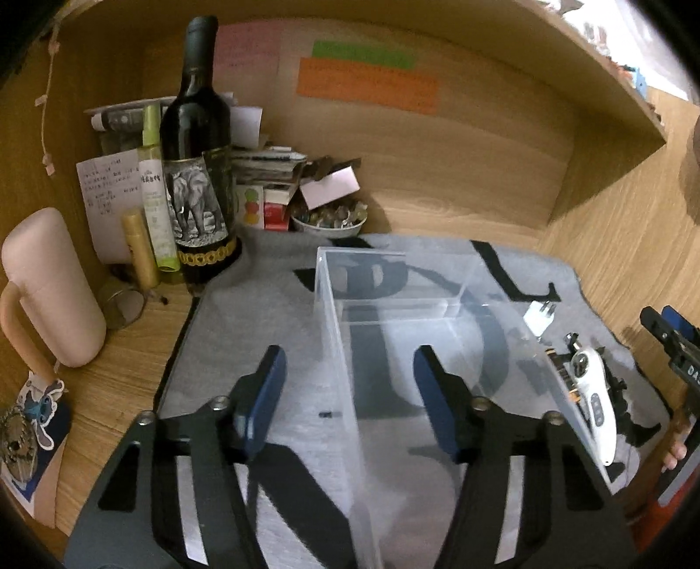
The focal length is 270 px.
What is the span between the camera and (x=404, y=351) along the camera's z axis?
24.4cm

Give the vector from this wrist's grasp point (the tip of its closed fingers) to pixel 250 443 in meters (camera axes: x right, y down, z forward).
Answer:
(-0.028, 0.011, -0.068)

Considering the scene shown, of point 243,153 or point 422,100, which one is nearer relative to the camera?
point 243,153

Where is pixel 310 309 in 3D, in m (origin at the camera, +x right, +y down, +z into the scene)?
(-0.040, 0.027, 0.266)

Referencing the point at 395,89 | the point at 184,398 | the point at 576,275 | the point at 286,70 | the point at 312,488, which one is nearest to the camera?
the point at 312,488

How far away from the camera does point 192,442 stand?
0.055m

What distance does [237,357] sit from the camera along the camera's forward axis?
0.211m

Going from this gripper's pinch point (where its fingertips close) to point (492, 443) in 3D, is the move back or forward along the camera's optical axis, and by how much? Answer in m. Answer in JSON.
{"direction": "back", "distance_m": 0.075}

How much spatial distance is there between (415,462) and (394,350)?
0.352 ft

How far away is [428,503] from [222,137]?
0.328m

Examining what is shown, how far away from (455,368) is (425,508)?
0.443 feet

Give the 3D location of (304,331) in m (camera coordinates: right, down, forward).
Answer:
(-0.043, 0.045, 0.245)

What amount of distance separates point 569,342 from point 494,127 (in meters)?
0.351

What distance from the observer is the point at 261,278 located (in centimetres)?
28.5

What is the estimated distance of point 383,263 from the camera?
0.238 metres

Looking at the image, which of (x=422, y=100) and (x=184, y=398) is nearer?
(x=184, y=398)

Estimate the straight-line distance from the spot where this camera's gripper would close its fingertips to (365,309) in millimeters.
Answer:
139

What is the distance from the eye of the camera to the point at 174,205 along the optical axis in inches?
7.68

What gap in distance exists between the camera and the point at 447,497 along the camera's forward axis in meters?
0.138

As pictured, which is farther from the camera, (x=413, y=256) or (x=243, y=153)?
(x=243, y=153)

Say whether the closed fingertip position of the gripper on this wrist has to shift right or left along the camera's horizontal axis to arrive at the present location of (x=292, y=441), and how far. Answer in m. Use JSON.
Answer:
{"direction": "left", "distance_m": 0.041}

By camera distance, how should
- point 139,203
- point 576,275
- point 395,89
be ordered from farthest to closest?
point 576,275 → point 395,89 → point 139,203

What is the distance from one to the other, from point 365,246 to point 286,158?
154mm

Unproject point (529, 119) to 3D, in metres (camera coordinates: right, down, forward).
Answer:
(0.312, -0.286, 0.327)

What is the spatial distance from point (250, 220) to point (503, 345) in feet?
1.001

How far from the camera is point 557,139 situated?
34.2 centimetres

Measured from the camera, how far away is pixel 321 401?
0.193 m
